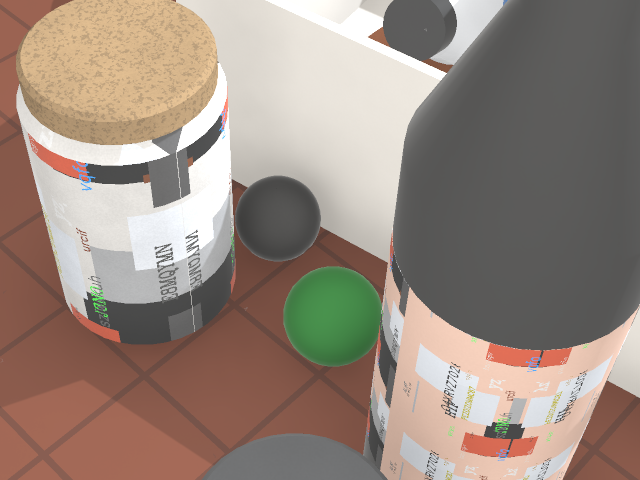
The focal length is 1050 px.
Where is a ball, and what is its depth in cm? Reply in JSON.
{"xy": [278, 218], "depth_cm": 46.6}
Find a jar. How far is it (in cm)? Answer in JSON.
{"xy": [131, 164], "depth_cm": 37.1}
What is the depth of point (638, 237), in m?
0.260
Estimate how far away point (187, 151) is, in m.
0.379
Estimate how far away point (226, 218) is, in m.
0.434
